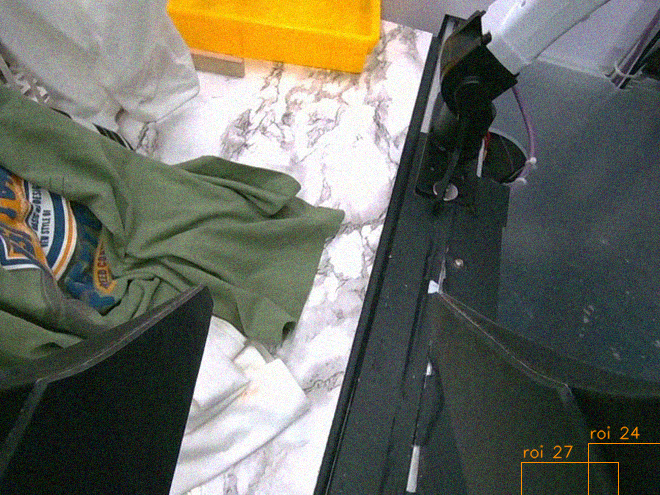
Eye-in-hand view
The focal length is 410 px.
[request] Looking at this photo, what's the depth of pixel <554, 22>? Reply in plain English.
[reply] Roughly 0.360m.
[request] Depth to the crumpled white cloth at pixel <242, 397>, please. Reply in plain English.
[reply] About 0.328m from the camera.
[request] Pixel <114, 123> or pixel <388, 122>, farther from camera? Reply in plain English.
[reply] Pixel <388, 122> is more distant.
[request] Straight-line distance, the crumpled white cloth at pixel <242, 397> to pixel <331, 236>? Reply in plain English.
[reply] I get 0.185m.
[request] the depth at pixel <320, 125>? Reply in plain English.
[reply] Its depth is about 0.527m.
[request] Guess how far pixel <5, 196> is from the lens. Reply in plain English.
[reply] 0.298m.
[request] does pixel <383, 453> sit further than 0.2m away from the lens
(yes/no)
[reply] yes
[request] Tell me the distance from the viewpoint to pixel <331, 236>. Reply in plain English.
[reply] Its depth is about 0.432m.
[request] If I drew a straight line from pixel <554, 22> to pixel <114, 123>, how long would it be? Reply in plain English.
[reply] roughly 0.452m
